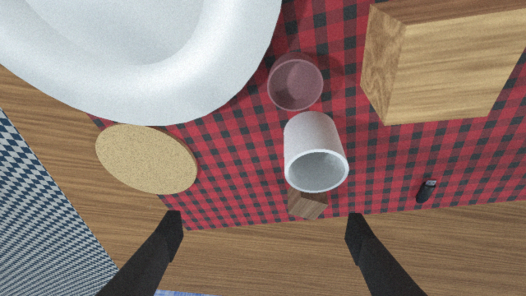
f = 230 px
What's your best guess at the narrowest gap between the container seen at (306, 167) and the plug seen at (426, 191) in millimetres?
106

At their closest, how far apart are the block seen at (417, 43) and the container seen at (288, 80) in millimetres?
29

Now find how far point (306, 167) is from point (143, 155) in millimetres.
152

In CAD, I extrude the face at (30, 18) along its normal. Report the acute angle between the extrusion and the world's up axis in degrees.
22

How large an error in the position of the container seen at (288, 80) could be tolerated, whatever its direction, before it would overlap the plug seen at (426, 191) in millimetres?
150

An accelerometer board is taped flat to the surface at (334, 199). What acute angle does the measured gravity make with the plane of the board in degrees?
90

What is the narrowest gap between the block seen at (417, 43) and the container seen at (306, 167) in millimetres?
32

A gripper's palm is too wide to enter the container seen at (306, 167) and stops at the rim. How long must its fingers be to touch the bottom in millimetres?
44

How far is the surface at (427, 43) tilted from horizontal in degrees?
0

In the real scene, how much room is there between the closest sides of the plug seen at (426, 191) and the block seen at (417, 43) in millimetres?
107

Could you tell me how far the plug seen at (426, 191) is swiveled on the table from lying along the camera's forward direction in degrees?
8

